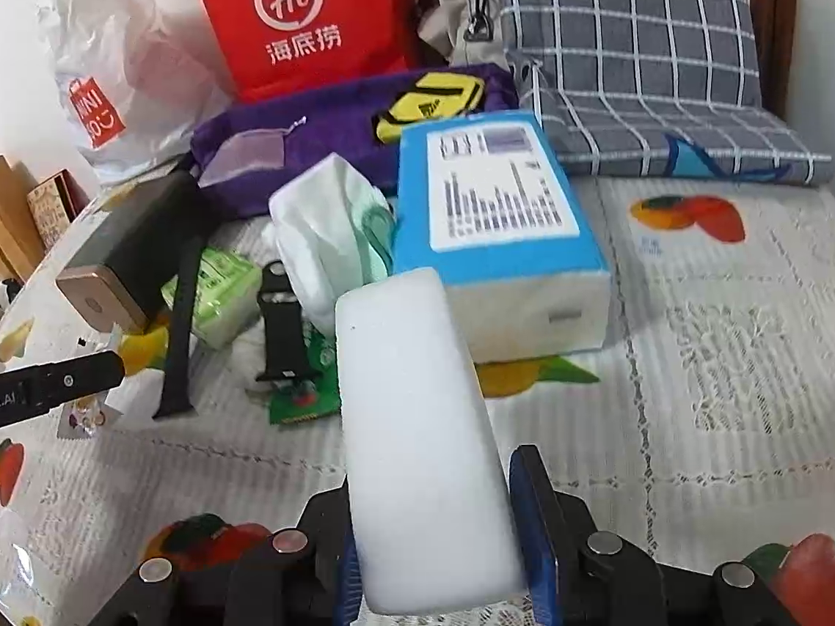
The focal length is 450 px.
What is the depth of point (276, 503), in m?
0.18
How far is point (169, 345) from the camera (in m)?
0.24
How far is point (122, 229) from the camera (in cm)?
25.8
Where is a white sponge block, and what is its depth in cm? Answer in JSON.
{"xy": [428, 486], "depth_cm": 9.0}
